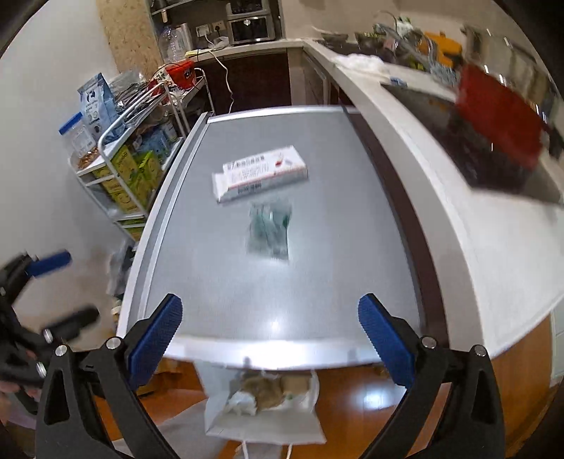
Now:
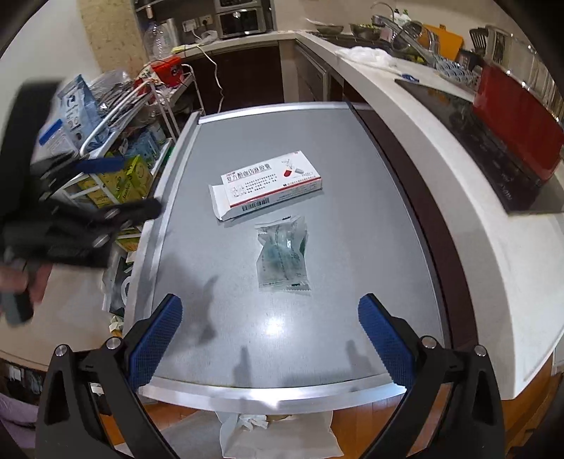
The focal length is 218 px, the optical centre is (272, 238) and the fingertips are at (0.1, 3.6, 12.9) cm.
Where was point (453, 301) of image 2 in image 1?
[424, 280]
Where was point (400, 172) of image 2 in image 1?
[382, 169]
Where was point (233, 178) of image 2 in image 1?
[232, 167]
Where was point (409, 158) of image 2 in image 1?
[388, 158]
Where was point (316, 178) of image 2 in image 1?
[302, 168]
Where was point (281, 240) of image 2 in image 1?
[265, 214]
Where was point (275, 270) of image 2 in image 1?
[260, 239]
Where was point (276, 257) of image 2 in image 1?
[261, 228]
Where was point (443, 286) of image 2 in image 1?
[416, 266]
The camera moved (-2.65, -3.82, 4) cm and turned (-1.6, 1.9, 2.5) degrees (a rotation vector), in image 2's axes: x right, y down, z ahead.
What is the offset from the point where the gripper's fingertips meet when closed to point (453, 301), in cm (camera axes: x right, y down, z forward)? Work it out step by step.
Match in image 1: (424, 280)
Lens distortion: too large to triangulate
Depth by eye ≈ 16.1 cm
Right of the camera ≈ 18.9 cm
Down from the camera ≈ 6.6 cm
From the fingertips = (right, down, depth) − fingertips = (18.9, 6.6, 16.1) − (0.1, 3.6, 12.9) = (18.8, 3.0, 3.2) cm
If I closed now, would that point be between the fingertips? no
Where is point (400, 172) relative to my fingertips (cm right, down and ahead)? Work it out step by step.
Match in image 1: (382, 169)
Lens distortion: too large to triangulate
Depth by eye ≈ 25.8 cm
Right of the camera ≈ 18.0 cm
Down from the camera ≈ -9.3 cm
From the fingertips = (right, down, depth) − fingertips = (18.0, -9.3, 25.8) − (0.1, 3.6, 12.9) = (17.9, -12.9, 12.9) cm
If I closed now, would that point be between the fingertips? no
